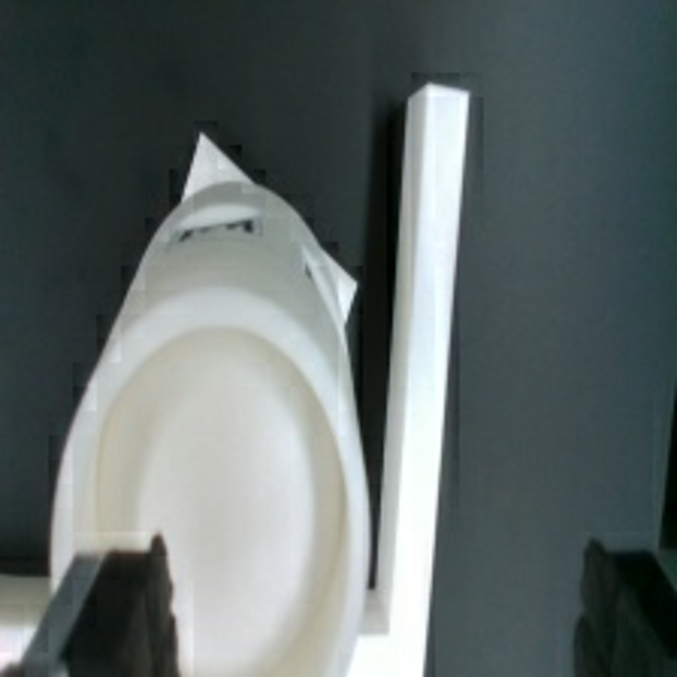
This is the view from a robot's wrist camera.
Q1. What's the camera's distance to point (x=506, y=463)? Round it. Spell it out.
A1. Twenty-seven centimetres.

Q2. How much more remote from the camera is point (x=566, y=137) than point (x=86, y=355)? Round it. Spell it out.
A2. Three centimetres.

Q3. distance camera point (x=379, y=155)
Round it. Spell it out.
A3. Twenty-five centimetres.

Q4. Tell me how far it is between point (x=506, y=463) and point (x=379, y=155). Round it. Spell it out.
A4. Twelve centimetres.

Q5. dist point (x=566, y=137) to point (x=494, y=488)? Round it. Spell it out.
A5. Twelve centimetres.

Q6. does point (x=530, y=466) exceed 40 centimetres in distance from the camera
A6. No.

